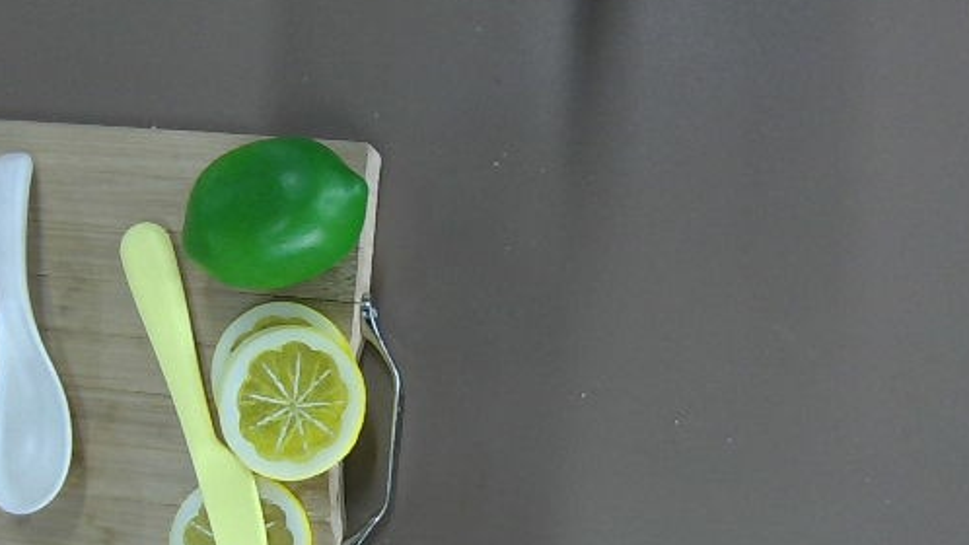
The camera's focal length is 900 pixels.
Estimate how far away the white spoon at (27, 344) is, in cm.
37.0
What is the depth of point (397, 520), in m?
0.376
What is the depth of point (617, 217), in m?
0.367
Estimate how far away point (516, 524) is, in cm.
37.1
